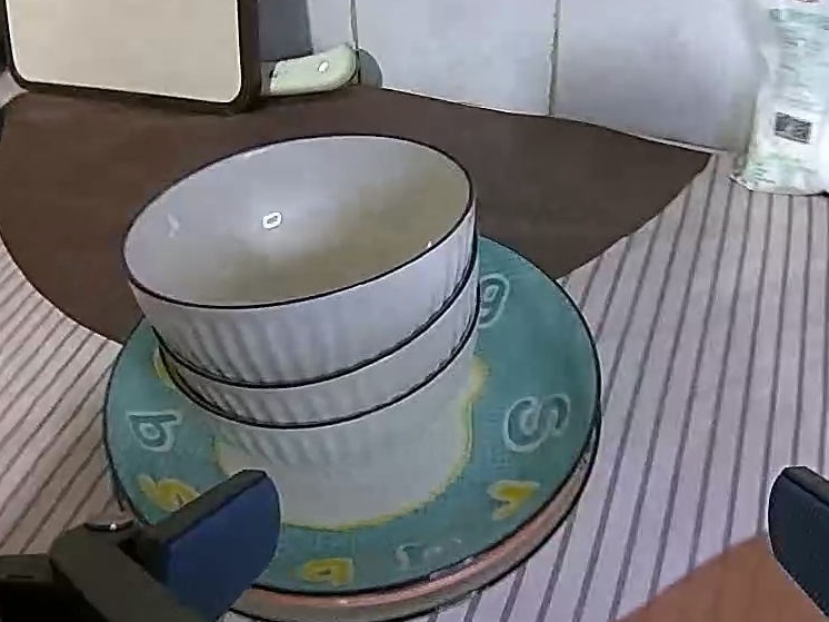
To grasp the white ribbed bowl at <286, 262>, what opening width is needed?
My estimate is 117 mm.
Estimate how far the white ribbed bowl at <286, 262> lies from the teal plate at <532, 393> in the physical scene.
Straight line: 115 mm.
